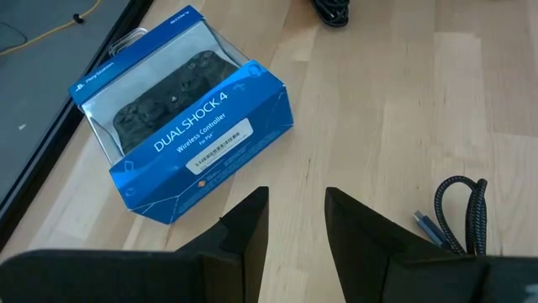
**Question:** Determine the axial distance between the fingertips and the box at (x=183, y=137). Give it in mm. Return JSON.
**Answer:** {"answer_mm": 133}

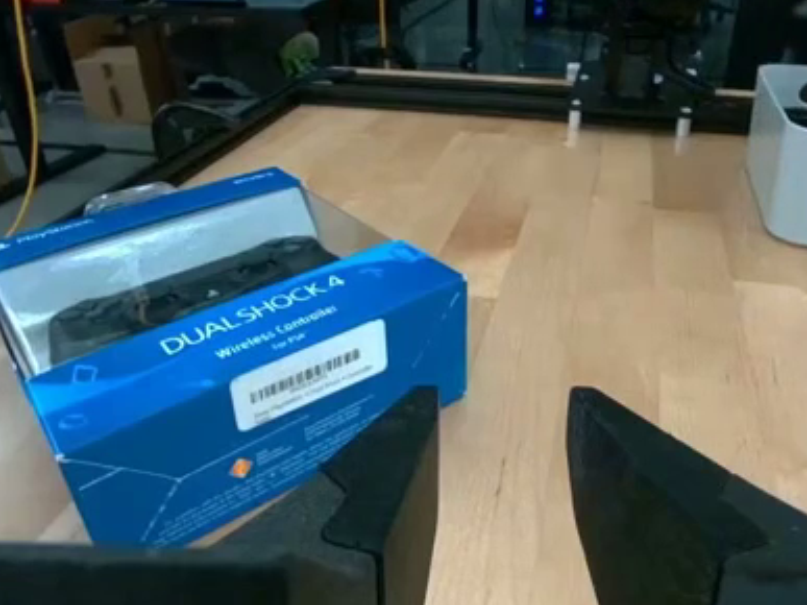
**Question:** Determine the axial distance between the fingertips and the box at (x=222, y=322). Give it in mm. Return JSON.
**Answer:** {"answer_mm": 152}

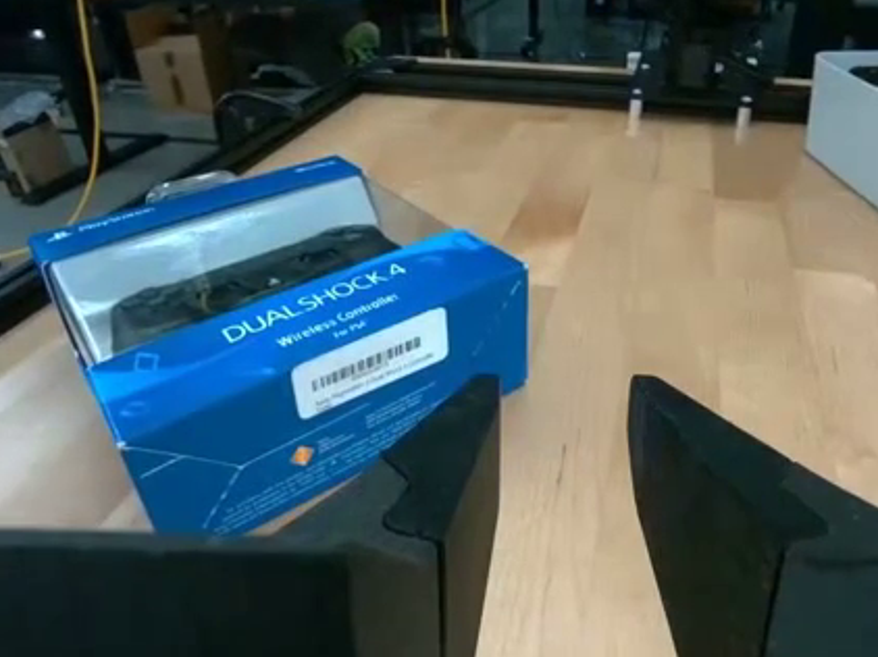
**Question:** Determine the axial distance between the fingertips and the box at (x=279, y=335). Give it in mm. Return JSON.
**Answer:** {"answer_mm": 136}

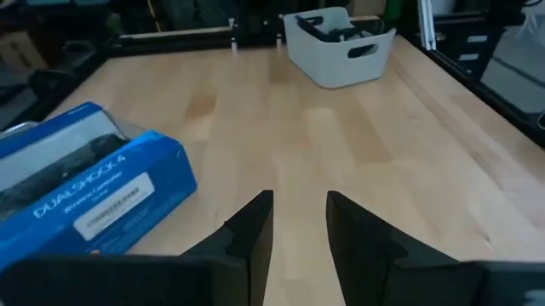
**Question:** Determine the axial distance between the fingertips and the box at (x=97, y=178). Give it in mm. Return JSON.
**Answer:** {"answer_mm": 124}

